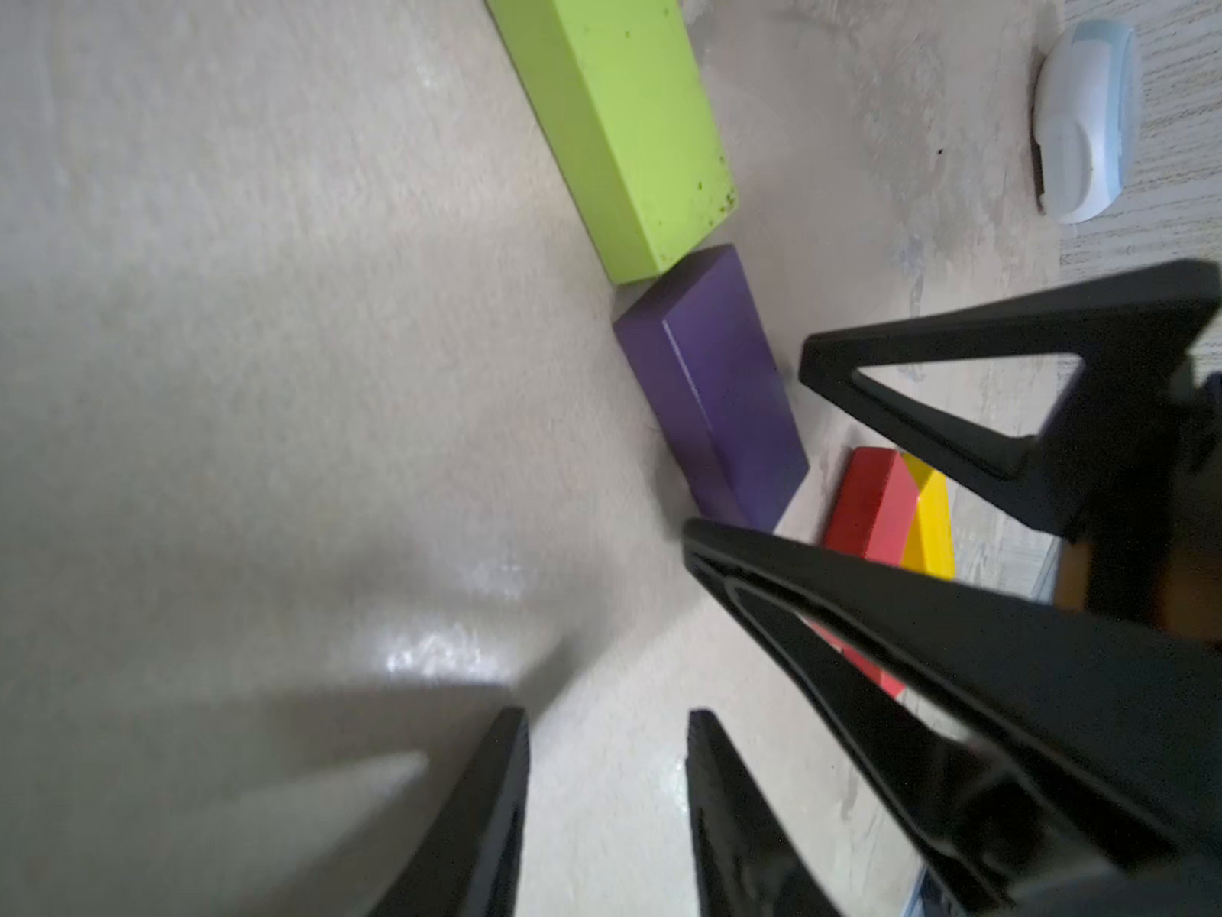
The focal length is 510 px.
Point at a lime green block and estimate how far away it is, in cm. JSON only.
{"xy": [604, 55], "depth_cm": 8.3}
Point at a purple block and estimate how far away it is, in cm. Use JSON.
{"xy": [691, 335], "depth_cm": 10.3}
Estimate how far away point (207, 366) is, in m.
0.064
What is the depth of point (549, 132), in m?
0.091
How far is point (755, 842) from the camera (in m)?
0.066
